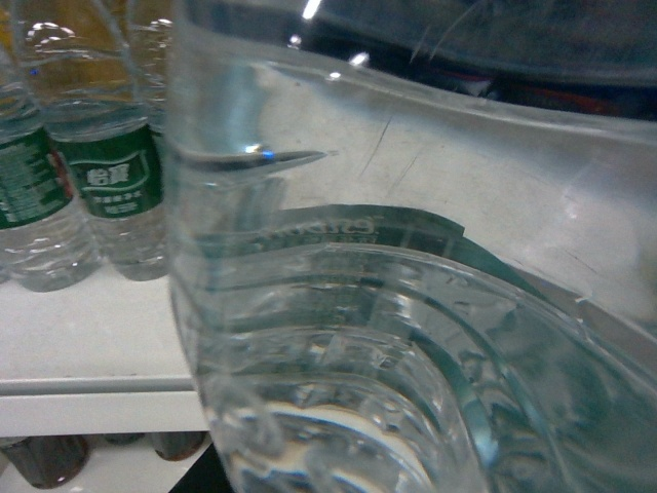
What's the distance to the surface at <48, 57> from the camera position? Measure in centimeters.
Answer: 21.3
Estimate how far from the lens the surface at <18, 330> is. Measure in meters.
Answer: 0.287
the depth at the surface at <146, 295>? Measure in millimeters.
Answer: 311
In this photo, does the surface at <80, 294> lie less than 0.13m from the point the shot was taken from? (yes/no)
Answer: No
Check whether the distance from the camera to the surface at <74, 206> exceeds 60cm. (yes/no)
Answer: No
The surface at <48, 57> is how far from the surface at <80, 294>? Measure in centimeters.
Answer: 17.5
